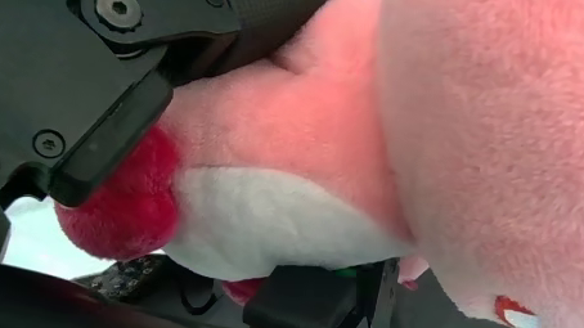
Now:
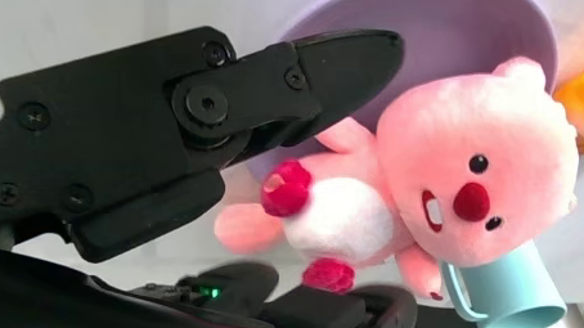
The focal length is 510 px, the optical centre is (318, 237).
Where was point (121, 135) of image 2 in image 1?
on the gripper
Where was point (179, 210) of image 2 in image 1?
on the gripper
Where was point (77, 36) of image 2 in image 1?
out of view
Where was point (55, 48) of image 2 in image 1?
out of view
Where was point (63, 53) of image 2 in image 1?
out of view
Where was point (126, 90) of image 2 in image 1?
on the gripper
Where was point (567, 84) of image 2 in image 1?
out of view
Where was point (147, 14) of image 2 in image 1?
out of view
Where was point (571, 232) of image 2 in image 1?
out of view
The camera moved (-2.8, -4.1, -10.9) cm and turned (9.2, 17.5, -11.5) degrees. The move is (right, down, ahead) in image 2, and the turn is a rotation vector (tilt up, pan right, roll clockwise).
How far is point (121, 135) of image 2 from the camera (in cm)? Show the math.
Match in image 1: it moves with the camera, so can't triangulate
Depth by eye ≈ 7.4 cm
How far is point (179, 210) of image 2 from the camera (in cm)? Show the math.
Match in image 1: it moves with the camera, so can't triangulate
Depth by eye ≈ 8.2 cm
